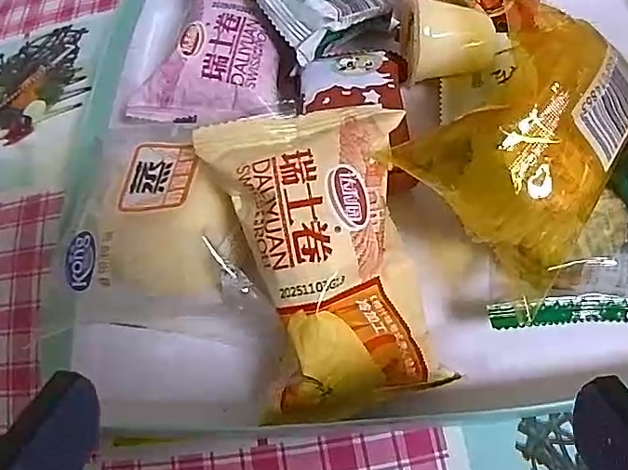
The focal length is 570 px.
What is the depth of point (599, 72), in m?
0.161
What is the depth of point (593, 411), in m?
0.090
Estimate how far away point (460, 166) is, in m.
0.161
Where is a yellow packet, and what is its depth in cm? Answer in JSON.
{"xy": [308, 180], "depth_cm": 16.2}
